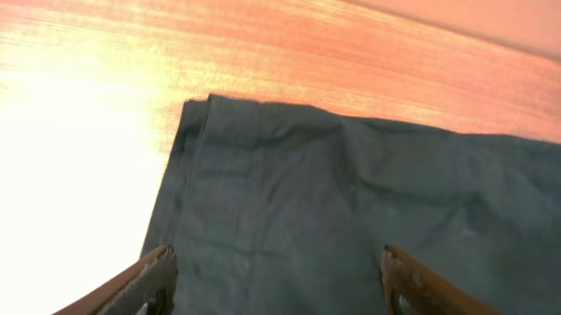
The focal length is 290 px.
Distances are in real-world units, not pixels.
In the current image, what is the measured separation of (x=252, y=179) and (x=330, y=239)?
0.315ft

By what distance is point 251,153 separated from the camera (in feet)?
0.928

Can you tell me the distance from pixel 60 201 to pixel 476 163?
441mm

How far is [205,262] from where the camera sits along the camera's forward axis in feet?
0.797

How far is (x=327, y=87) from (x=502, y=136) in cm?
25.3

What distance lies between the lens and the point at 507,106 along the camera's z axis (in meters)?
0.396

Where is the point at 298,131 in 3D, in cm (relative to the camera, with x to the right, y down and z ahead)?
(1.8, -2.8, 30.3)

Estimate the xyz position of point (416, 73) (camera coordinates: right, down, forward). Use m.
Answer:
(0.178, -0.112, 0.372)

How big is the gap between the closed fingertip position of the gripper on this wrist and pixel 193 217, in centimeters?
17.5

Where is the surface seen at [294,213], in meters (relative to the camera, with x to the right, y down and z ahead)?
(0.012, 0.054, 0.275)

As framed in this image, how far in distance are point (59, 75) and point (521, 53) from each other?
0.616 metres

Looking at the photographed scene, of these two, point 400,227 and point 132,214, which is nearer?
point 132,214

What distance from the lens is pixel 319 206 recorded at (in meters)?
0.283

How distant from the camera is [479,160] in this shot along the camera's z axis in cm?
35.4

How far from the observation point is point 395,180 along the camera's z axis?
1.030 feet

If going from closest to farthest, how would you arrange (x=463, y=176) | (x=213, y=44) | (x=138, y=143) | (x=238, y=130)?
(x=138, y=143) < (x=238, y=130) < (x=213, y=44) < (x=463, y=176)

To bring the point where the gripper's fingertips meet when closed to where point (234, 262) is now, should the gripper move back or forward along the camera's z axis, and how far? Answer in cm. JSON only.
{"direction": "forward", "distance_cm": 15.3}

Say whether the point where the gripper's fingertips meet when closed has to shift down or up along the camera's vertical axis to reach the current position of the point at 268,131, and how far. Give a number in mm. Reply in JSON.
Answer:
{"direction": "up", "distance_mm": 61}

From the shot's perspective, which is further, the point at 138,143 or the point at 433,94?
the point at 433,94

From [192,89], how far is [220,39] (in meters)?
0.071

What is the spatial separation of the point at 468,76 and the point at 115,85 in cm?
44.2

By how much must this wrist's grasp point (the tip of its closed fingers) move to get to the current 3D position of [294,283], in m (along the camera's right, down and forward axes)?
(0.012, 0.079, 0.160)

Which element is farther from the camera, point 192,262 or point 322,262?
point 322,262

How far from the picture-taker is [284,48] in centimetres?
33.1

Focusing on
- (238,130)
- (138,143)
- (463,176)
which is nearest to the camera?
(138,143)

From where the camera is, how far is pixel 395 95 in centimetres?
35.1

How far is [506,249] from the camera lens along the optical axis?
1.059 ft
